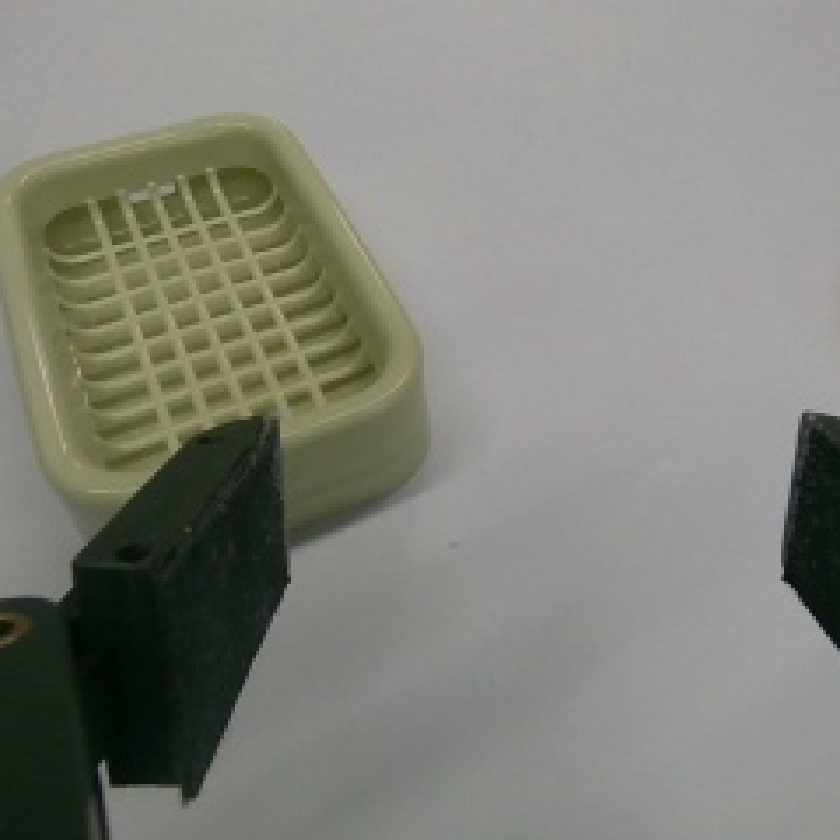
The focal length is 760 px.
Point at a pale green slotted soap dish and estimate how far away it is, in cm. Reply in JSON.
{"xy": [204, 313], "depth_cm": 19.7}
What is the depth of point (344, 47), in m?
0.307
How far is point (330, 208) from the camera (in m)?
0.201
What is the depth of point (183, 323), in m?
0.202
